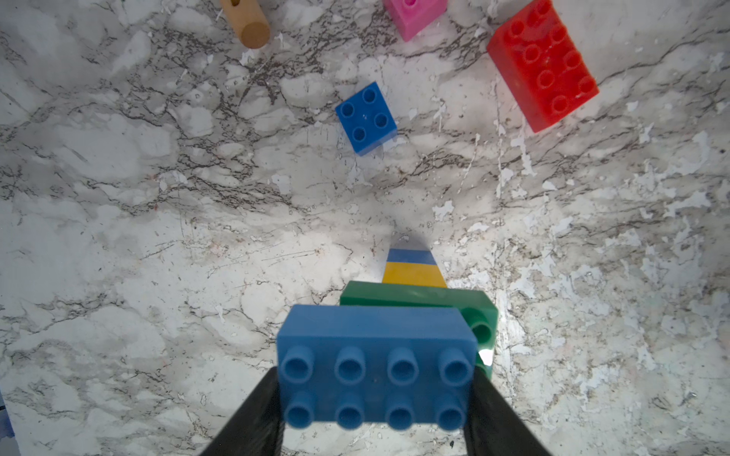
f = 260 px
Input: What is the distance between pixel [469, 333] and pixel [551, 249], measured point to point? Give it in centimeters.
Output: 14.7 cm
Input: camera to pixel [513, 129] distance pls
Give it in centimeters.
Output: 17.6 cm
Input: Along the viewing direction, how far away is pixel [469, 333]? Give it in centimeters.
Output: 7.8 cm
